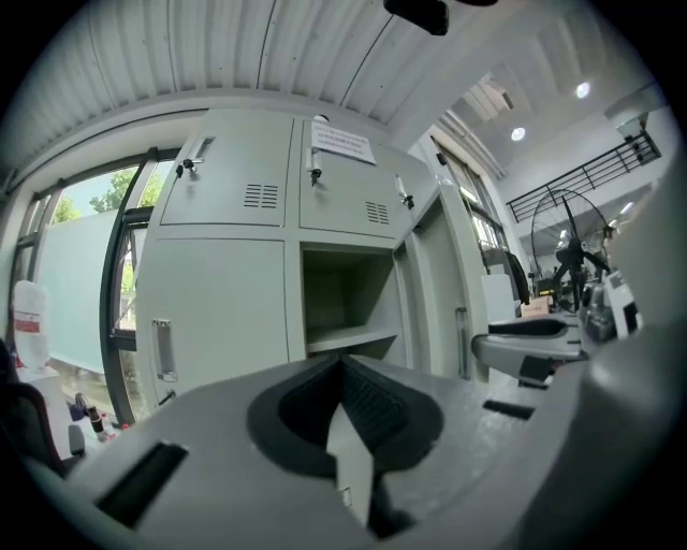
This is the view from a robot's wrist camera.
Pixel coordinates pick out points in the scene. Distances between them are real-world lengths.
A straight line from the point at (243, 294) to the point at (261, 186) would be 23.2 cm long.
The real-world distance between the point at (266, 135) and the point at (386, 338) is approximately 67.6 cm.
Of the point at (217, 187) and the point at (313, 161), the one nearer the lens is the point at (217, 187).
